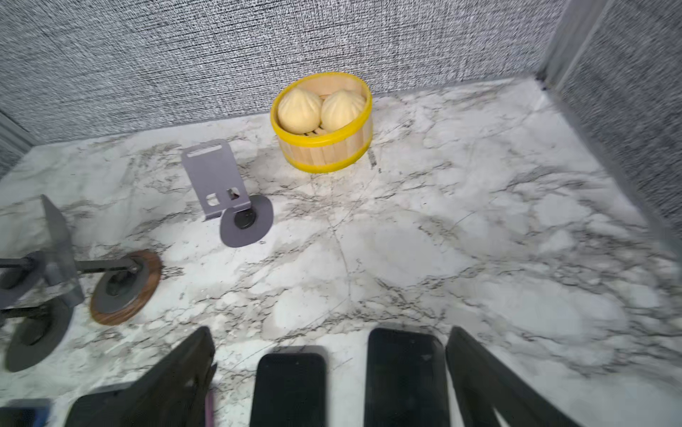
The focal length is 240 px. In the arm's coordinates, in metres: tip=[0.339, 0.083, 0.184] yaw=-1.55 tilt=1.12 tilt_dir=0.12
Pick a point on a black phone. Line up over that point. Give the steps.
Black phone: at (290, 393)
Spot straight below the gripper: (368, 377)
Gap right in the image: about -0.075 m
Gap up in the image: about -0.012 m
Image right, in the arm's axes = (cos(yaw), sin(yaw)) = (cos(-1.55), sin(-1.55)) = (0.021, -1.000)
Image up, in the arm's axes = (-sin(yaw), cos(yaw)) = (1.000, 0.021)
Move = gap right * image right + gap up * image up = -0.075 * (0.021, -1.000) + (-0.012) * (1.000, 0.021) = (-0.014, 0.075) m
Target = tip + move = (0.339, 0.083) + (-0.014, 0.075) = (0.325, 0.158) m
Length of the move = sqrt((-0.014)^2 + 0.075^2) = 0.076 m
Already lined up (within 0.02 m)? 0.076 >= 0.02, so no
